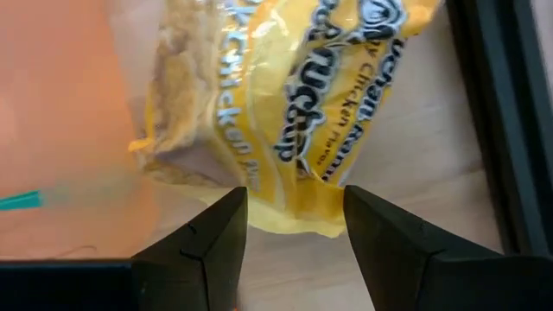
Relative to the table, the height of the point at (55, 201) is 0mm.
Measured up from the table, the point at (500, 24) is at 18mm.
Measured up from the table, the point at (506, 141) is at 19mm.
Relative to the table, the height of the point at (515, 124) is 19mm.
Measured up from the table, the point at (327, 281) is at 0mm.
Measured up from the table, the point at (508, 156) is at 17mm.
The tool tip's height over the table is 47mm.
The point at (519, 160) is 19mm above the table.
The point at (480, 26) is 18mm above the table.
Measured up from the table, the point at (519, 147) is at 19mm.
